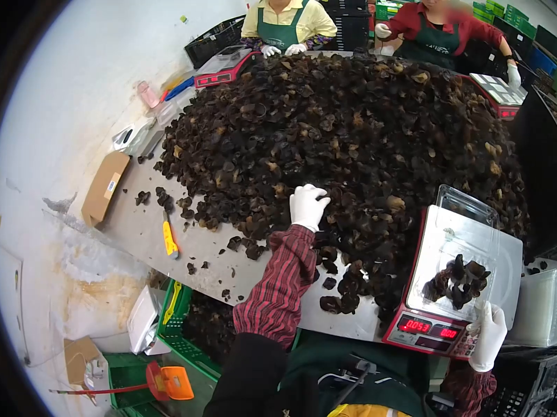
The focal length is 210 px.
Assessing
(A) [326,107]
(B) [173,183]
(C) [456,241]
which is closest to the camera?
(C) [456,241]

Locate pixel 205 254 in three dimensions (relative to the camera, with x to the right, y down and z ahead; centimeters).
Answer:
(-21.3, 12.8, 58.1)

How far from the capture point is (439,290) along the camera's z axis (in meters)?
0.280

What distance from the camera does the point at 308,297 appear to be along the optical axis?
46.3 centimetres

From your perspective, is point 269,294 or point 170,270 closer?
point 269,294

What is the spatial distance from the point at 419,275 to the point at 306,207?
0.267 meters

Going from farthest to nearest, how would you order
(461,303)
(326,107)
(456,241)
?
(326,107), (456,241), (461,303)

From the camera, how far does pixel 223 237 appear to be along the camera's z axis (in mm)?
583

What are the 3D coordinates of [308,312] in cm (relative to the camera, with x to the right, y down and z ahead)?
(6.4, 24.0, 45.1)

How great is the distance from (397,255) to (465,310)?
8.25 inches

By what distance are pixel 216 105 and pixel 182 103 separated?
58.6cm

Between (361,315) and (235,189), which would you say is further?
(235,189)

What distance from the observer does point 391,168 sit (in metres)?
0.498

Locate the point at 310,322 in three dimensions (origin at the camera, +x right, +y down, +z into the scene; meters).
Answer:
(0.065, 0.262, 0.439)

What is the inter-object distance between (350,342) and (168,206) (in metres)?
0.716

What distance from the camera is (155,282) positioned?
5.107 feet

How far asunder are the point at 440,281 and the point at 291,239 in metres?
0.292

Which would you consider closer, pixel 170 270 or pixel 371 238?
pixel 371 238

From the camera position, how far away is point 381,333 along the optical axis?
1.242 ft

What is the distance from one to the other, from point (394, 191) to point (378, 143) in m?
0.135

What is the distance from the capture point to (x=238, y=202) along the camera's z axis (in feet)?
1.860

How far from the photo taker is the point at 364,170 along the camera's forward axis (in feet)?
1.659

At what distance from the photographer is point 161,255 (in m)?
0.636
